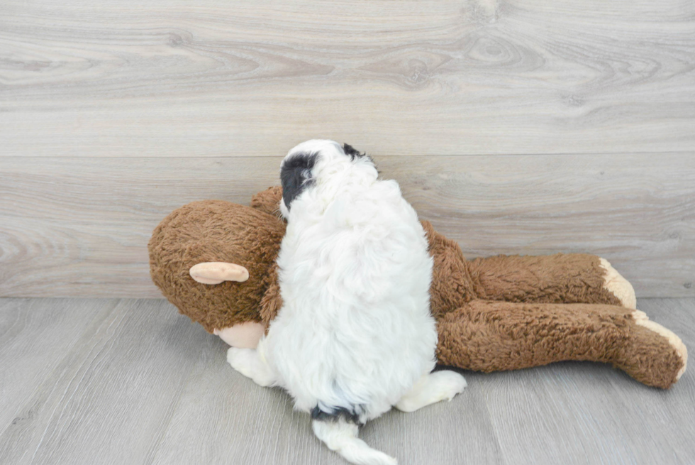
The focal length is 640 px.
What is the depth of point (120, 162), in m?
0.69
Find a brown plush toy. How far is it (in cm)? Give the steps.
Location: (464, 297)
Edges: (149, 246), (685, 348)
Size in pixels = √((685 − 149)² + (348 − 246)²) = 546 px
Real size ≈ 52.0 cm
Depth = focal length × real size / size in pixels = 640 × 52.0 / 546 = 61.0 cm
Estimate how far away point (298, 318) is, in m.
0.55
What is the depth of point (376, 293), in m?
0.53
